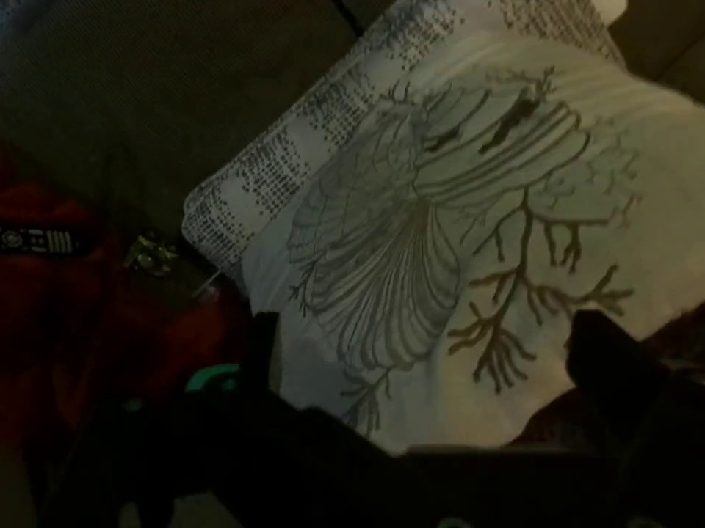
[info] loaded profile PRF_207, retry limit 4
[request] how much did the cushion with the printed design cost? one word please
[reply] unknown
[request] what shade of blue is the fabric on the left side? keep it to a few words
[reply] it's red, not blue
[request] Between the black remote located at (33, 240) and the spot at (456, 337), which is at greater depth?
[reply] black remote located at (33, 240)
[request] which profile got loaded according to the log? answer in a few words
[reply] PRF_207
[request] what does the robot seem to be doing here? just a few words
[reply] reaching for a pillow
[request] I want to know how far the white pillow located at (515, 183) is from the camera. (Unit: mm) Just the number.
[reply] 398
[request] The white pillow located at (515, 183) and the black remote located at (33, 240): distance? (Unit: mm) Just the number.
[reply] 702
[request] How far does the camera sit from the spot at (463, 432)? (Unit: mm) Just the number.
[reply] 363
